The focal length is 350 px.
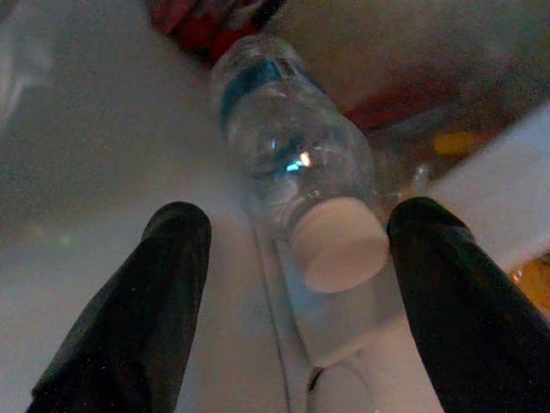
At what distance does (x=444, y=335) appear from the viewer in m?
0.07

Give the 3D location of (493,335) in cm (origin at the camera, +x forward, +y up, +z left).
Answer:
(6.0, -2.3, -3.8)

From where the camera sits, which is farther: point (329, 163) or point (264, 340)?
point (264, 340)

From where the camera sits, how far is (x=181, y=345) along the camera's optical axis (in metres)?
0.07

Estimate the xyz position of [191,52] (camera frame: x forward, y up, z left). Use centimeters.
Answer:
(26.0, 11.3, 6.5)

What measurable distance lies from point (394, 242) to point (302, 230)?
0.084 feet

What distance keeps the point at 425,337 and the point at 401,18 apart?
21.5 centimetres

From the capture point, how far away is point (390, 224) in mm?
100

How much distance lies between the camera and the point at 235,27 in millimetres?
250

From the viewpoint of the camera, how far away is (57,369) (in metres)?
0.06

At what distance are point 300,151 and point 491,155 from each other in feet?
0.18

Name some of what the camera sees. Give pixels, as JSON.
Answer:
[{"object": "clear water bottle", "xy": [296, 181]}]

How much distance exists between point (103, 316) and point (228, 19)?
239mm

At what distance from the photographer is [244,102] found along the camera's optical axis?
14.0 centimetres

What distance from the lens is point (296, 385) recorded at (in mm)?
137

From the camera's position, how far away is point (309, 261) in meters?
0.09

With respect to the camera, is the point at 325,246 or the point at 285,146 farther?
the point at 285,146

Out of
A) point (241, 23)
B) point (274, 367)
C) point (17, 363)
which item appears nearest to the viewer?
point (17, 363)
